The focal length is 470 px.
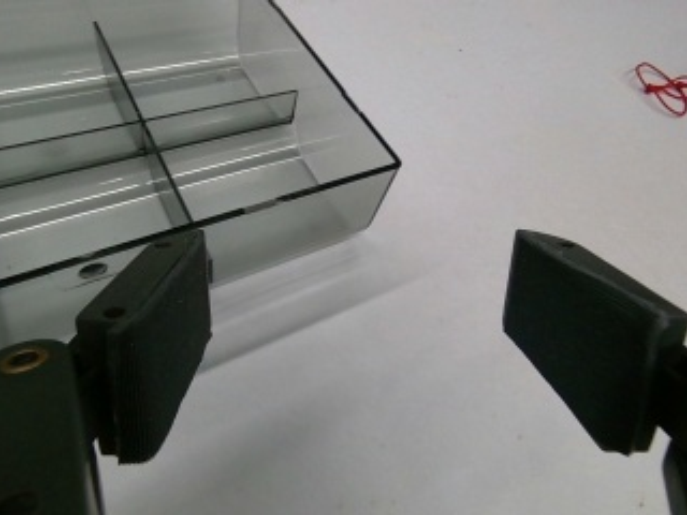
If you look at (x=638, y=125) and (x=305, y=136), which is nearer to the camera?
(x=305, y=136)

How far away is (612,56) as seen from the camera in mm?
307

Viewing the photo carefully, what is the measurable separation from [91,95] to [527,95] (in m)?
0.221

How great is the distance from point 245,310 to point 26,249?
0.244 feet

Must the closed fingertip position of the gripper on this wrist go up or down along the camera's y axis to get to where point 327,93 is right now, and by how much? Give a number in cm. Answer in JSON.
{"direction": "up", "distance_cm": 6.6}

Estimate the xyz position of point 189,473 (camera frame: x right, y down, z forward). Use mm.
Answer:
(-43, 60, 127)

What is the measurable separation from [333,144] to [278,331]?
0.071m

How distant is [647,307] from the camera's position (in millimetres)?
73

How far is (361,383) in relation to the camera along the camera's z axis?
15.2cm

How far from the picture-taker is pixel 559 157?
23.8 cm

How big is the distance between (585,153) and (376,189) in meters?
0.154

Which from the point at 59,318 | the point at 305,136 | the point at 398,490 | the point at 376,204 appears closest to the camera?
the point at 59,318

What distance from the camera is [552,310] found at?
9.0 cm

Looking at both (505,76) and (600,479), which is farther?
(505,76)

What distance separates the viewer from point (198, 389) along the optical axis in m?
0.140

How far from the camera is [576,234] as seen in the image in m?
0.212

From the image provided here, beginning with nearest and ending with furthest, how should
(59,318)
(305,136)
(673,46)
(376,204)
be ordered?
(59,318) < (376,204) < (305,136) < (673,46)

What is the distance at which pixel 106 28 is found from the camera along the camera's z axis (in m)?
0.194

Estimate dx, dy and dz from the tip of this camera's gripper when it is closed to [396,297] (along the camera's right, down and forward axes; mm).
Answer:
(13, 7, 59)

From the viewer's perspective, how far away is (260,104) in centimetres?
17.8

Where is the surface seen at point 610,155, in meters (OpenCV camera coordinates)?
(0.141, -0.054, 0.249)

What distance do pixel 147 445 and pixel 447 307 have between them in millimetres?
125

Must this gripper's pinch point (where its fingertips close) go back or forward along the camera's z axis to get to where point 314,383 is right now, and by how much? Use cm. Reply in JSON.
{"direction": "forward", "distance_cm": 3.5}

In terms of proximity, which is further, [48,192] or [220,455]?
[48,192]

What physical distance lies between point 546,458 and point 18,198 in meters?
0.198

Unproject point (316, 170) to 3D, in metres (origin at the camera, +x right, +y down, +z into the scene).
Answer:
(-0.011, -0.035, 0.190)

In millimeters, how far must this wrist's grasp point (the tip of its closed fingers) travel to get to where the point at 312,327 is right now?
51
